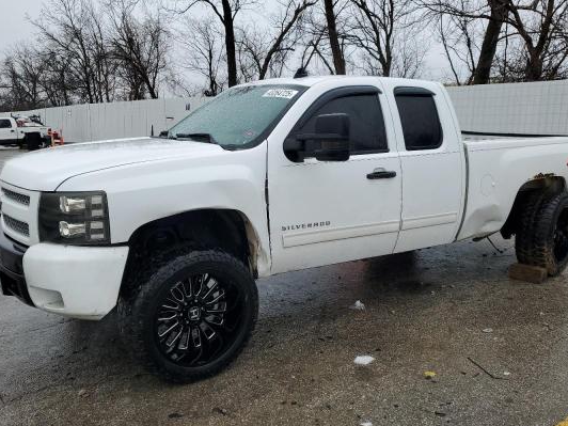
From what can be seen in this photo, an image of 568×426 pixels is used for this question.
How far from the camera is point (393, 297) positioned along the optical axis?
509 cm

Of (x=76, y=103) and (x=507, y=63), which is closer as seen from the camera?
(x=507, y=63)

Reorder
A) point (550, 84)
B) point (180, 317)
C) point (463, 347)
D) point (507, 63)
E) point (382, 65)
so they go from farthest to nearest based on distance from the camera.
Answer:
point (382, 65) > point (507, 63) > point (550, 84) > point (463, 347) > point (180, 317)

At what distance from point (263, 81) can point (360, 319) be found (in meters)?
2.14

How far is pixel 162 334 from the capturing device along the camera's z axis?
3.27 meters

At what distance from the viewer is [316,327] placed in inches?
173

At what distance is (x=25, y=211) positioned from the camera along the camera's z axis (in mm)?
3213

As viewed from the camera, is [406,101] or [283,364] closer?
[283,364]

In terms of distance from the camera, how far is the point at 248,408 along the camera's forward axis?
3145 mm

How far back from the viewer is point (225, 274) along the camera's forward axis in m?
3.42

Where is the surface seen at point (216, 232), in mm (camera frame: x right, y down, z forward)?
(-460, 131, 3741)

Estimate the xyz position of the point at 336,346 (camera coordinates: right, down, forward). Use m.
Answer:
(0.39, 0.97, 4.00)

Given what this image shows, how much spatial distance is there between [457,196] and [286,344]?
1.91m

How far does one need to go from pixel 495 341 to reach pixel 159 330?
8.07ft

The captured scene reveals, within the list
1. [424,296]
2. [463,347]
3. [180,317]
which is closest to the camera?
[180,317]

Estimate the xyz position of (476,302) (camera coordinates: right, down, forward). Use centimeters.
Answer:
(173, 81, 494)

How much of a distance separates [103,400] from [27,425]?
421mm

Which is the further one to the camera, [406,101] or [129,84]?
[129,84]

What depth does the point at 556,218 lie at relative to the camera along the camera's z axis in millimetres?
5396

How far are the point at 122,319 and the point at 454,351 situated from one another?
2284mm

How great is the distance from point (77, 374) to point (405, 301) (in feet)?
9.24

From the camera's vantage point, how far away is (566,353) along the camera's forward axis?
3849 mm

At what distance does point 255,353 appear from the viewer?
153 inches
